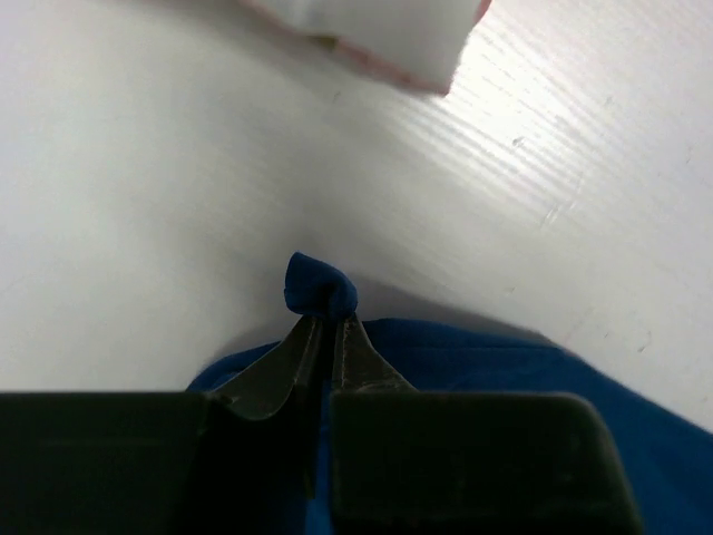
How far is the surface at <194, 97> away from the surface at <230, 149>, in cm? ~2.3 cm
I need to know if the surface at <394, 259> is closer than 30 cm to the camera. yes
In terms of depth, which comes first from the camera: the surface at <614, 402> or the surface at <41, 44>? the surface at <41, 44>
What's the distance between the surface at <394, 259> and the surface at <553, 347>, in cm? ~8.3 cm
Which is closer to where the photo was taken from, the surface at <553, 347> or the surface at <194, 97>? the surface at <194, 97>
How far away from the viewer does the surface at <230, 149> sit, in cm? ~17.2 cm
